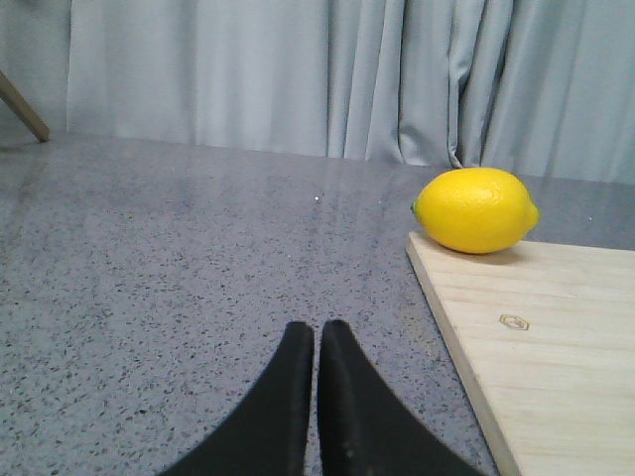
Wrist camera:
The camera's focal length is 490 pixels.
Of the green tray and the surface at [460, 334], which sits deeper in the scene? no green tray in this image
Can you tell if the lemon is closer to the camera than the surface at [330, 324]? nope
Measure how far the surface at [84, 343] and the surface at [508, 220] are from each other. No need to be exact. about 29 cm
